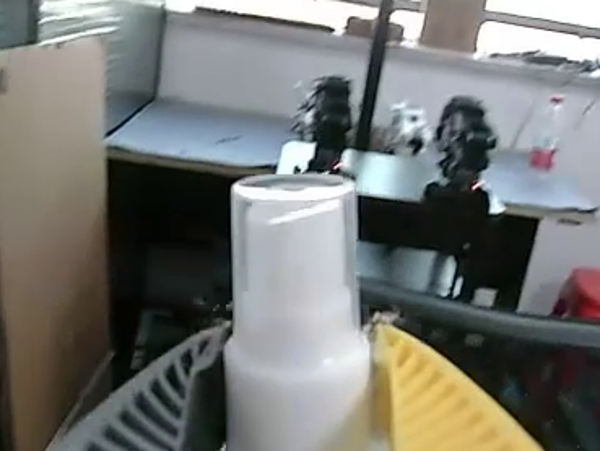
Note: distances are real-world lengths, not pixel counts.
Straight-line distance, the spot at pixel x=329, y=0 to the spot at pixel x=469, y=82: 0.45 m.
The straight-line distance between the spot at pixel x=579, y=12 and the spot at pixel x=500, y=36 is 0.23 m.
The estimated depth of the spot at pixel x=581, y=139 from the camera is 2.09 m.
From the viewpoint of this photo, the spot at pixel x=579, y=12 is 2.05 m away.
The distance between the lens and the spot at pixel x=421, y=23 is 2.01 m.
